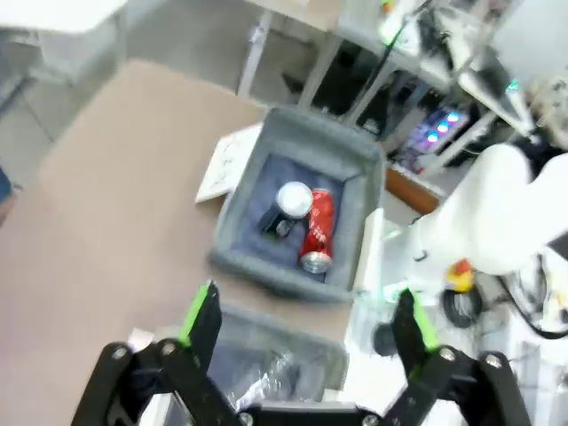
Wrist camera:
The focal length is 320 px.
Question: What's the camera depth reading for the spot at pixel <534, 85>? Use a full sentence.
Answer: The depth of the spot at pixel <534, 85> is 1.37 m.

Question: Identify the one closer to the camera: the spot at pixel <215, 79> or the spot at pixel <254, 346>. Use a full sentence.
Answer: Between the spot at pixel <215, 79> and the spot at pixel <254, 346>, the one more in the foreground is the spot at pixel <254, 346>.

Question: Estimate how far from the lens the spot at pixel <119, 291> is. Use a full sentence.
Answer: The depth of the spot at pixel <119, 291> is 0.42 m.

Question: Looking at this photo, what's the depth of the spot at pixel <68, 46>? Use a full sentence.
Answer: The distance between the lens and the spot at pixel <68, 46> is 1.31 m.

Question: I'm trying to figure out if the spot at pixel <45, 67> or the spot at pixel <130, 327> is closer to the camera. Which? Use a full sentence.
Answer: The spot at pixel <45, 67> and the spot at pixel <130, 327> differ in depth, and the closer of them is the spot at pixel <130, 327>.

